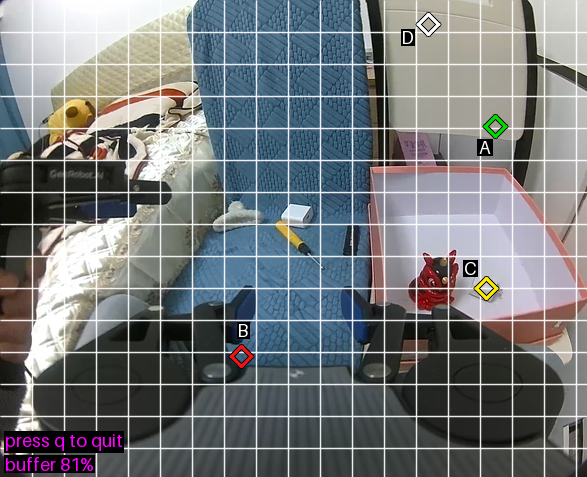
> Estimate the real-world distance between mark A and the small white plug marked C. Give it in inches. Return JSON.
{"value_in": 12.1}
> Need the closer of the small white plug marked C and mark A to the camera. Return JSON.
{"value": "small white plug marked C"}
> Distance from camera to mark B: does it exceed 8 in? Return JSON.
{"value": true}
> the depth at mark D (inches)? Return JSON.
{"value_in": 13.0}
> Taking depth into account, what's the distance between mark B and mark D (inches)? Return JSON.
{"value_in": 24.4}
